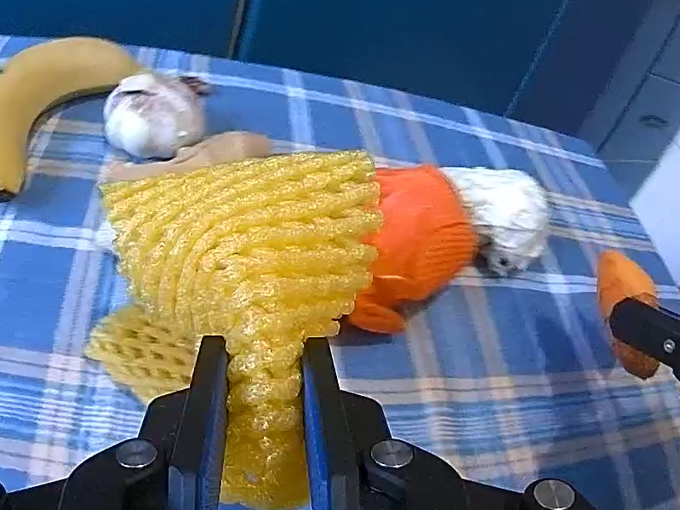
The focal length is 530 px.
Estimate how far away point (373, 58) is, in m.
0.612
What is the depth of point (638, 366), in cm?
18.0
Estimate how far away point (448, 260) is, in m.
0.221
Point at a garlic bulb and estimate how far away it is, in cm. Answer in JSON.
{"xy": [155, 112], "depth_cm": 26.3}
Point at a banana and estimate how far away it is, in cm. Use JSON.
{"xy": [56, 71], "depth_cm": 27.8}
